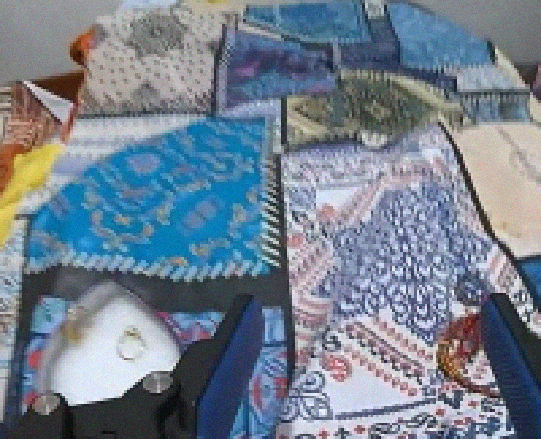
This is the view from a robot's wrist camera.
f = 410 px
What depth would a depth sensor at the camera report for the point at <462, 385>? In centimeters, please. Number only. 18.1
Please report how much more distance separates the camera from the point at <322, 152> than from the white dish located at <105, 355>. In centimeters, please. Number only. 15.5
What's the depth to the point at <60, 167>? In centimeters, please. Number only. 51.6
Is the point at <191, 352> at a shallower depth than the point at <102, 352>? yes
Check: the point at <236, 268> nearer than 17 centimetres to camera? no
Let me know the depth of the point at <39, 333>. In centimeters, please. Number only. 25.5
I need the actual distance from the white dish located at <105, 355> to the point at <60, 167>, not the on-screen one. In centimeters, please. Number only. 37.5
